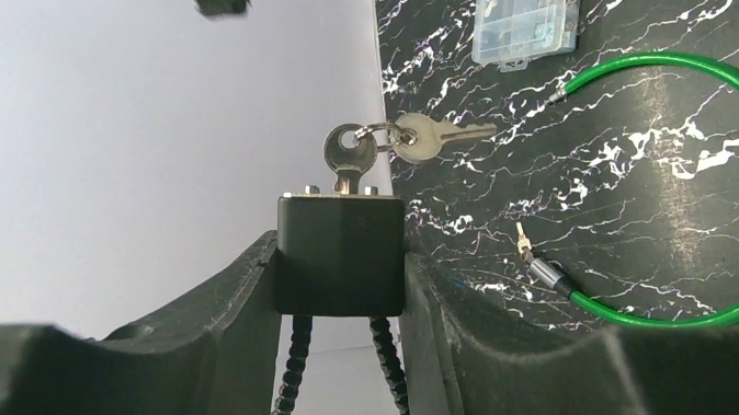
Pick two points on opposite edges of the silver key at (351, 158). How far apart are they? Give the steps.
Actual size ≈ 1.4 cm
Endpoints: (325, 158), (376, 158)
Apparent size = 376 - 325 = 51 px
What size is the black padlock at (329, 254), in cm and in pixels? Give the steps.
Actual size ≈ 3.2 cm
Endpoints: (277, 254), (404, 254)
Apparent size = 404 - 277 = 127 px
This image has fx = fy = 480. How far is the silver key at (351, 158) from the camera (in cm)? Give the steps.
Depth = focal length · actual size / apparent size = 480 · 1.4 / 51 = 13.2 cm
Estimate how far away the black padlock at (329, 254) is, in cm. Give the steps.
Depth = focal length · actual size / apparent size = 480 · 3.2 / 127 = 12.1 cm
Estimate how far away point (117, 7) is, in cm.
74.7
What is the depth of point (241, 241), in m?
0.748
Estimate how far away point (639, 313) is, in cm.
47.7
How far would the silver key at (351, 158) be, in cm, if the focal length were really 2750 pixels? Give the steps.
Depth = focal length · actual size / apparent size = 2750 · 1.4 / 51 = 75.5 cm
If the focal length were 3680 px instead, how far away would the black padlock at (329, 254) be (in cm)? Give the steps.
Depth = focal length · actual size / apparent size = 3680 · 3.2 / 127 = 92.7 cm
